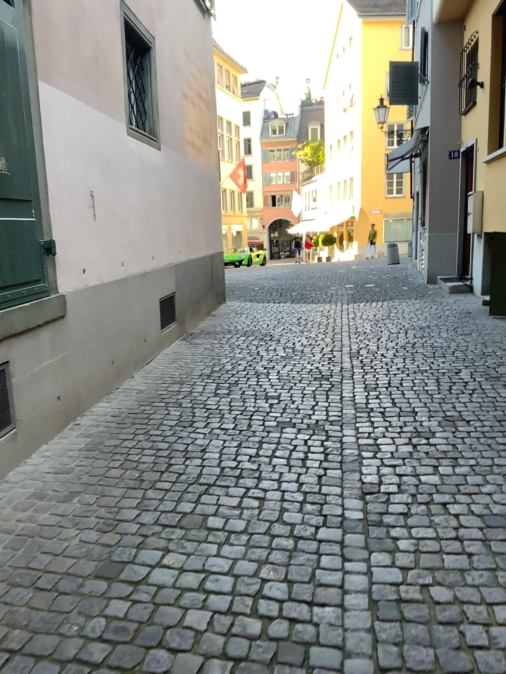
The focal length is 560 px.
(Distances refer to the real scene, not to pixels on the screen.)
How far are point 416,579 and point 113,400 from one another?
9.03 ft

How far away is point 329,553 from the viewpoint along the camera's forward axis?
224cm

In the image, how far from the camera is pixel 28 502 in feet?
8.71

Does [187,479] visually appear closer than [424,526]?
No

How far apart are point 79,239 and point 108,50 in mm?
1821

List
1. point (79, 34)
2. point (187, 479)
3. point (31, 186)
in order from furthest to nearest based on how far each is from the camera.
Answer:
point (79, 34) > point (31, 186) > point (187, 479)

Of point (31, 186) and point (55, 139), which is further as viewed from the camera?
point (55, 139)

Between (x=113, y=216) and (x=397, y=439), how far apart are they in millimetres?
2912

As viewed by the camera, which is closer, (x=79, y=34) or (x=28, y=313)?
(x=28, y=313)

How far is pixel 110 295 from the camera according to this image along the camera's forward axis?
4586 millimetres

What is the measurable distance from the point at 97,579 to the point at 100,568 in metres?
0.06

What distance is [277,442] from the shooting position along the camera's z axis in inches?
134

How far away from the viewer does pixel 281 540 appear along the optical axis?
234cm

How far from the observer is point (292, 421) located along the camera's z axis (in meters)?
3.78

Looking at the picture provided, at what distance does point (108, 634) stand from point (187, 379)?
3003 mm

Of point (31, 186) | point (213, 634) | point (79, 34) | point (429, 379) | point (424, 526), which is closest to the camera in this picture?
point (213, 634)

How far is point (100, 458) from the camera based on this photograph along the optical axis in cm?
316

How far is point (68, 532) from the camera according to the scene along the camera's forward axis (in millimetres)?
2396

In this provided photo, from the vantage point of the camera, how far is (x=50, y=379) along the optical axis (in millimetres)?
3471

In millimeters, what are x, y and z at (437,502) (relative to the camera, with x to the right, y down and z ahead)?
(853, 798, 2584)

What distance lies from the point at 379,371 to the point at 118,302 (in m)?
2.33

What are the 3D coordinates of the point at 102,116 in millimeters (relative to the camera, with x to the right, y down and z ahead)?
(-1188, -1704, 4477)

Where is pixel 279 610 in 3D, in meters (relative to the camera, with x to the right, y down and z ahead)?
(0.09, 0.96, 1.91)
